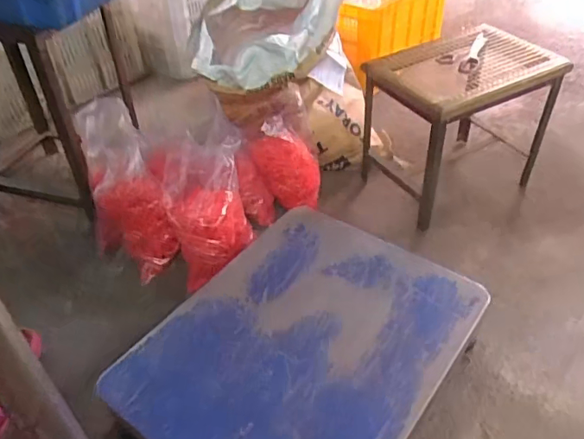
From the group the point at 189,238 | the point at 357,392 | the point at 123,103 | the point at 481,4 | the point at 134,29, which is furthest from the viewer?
the point at 481,4

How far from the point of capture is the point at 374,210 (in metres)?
1.217

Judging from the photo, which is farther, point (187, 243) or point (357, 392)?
point (187, 243)

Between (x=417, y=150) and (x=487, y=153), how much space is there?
0.175 m

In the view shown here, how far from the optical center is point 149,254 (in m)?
1.024

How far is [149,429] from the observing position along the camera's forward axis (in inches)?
26.11

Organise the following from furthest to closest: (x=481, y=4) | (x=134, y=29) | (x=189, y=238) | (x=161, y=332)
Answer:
(x=481, y=4), (x=134, y=29), (x=189, y=238), (x=161, y=332)

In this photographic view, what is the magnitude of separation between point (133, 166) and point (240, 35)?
490 millimetres

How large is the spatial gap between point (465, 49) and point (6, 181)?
3.429ft

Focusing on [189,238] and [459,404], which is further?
[189,238]

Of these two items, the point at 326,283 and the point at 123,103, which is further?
the point at 123,103

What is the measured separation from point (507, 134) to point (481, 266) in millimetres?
568

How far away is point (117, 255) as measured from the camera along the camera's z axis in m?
1.016

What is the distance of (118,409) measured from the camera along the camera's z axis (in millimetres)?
684

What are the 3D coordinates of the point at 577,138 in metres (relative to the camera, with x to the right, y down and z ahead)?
(0.712, -0.201, 1.289)

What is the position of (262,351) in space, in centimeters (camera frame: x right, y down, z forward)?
(-4.4, 19.4, 76.2)

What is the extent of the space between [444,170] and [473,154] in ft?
0.323

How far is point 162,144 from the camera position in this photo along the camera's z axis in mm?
1005

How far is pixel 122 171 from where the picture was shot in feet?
3.140

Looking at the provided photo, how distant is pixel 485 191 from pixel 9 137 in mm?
1217

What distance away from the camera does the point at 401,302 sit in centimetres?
83.7

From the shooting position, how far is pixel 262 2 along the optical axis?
1.125 metres

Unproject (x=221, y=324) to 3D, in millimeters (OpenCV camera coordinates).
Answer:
(-109, 162, 797)
